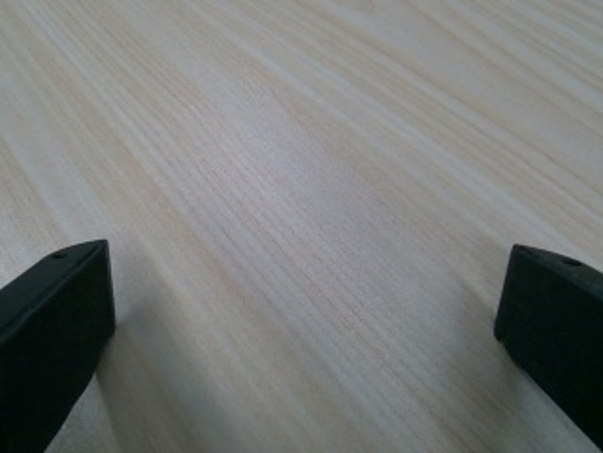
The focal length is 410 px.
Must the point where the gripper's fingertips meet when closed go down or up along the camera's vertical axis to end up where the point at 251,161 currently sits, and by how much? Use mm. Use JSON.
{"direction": "up", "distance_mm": 26}

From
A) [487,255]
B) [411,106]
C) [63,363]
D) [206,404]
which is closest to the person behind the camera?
[63,363]

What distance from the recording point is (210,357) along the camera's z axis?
0.094 m

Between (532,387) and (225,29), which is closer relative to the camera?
(532,387)

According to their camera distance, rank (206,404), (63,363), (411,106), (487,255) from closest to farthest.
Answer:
(63,363) → (206,404) → (487,255) → (411,106)

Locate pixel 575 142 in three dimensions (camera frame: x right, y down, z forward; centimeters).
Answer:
(8.2, -2.5, 13.1)

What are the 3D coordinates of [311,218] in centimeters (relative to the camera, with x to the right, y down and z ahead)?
(0.3, -0.2, 11.3)

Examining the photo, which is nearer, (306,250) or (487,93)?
(306,250)

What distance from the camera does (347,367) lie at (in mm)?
96

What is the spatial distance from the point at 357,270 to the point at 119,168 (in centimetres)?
7.3

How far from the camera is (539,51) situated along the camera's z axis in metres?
0.149

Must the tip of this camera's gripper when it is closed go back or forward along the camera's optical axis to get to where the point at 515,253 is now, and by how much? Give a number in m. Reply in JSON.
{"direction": "back", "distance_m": 0.029}

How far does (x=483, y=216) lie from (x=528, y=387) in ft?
0.144

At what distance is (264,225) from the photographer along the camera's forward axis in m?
0.111

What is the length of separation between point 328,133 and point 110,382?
0.296 ft

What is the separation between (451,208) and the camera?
117mm

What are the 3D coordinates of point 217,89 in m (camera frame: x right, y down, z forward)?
(-0.028, -0.045, 0.132)

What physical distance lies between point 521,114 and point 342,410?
0.348ft

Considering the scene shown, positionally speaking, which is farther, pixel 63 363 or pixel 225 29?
pixel 225 29

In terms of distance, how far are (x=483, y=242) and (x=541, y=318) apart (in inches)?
1.52

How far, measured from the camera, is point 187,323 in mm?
97

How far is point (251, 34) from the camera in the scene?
0.474ft

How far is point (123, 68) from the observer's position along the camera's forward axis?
0.439ft

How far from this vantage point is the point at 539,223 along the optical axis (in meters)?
0.117

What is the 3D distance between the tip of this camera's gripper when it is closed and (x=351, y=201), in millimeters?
21

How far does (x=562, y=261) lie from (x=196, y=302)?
7.7 centimetres

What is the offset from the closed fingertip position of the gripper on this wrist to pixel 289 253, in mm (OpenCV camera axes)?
(-2, 1, -5)
